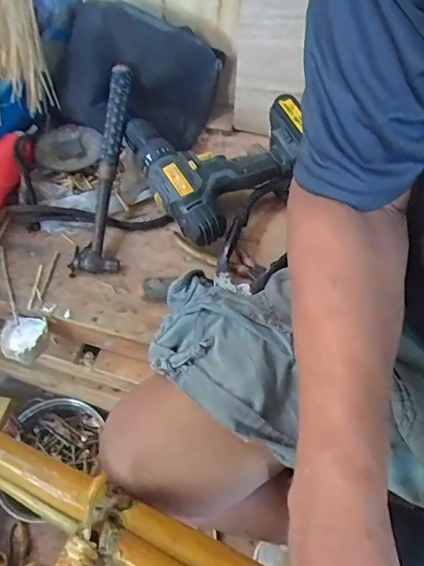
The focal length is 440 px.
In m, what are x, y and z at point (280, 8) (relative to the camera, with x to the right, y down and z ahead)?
(0.091, -0.363, 0.588)

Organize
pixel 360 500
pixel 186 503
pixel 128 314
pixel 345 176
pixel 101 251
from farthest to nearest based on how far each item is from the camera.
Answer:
pixel 101 251 > pixel 128 314 > pixel 186 503 > pixel 345 176 > pixel 360 500

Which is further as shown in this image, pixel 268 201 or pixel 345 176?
pixel 268 201

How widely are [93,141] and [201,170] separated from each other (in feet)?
0.636

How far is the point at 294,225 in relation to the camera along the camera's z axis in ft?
0.982

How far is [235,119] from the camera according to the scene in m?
0.671

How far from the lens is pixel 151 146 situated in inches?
21.82

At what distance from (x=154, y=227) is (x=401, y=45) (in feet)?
1.313

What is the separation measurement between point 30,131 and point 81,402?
41.6 centimetres

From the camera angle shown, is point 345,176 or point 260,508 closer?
point 345,176

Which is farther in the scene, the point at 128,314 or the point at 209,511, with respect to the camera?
the point at 128,314

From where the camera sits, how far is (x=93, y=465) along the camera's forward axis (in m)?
0.688

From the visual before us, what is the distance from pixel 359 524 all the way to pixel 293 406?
14.5 cm

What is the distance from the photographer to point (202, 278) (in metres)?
0.414

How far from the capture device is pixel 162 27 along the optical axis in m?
0.607

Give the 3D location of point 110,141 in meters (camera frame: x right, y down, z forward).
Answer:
(-0.133, -0.186, 0.582)

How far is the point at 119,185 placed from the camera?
60.7cm

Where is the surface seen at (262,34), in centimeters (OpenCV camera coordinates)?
(6.8, -33.0, 59.2)

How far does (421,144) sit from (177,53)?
465 mm

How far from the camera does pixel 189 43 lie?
2.034 feet

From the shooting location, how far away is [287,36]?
62.0cm

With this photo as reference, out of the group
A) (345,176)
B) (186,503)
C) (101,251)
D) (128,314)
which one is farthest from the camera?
(101,251)

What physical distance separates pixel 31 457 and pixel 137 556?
0.398 feet
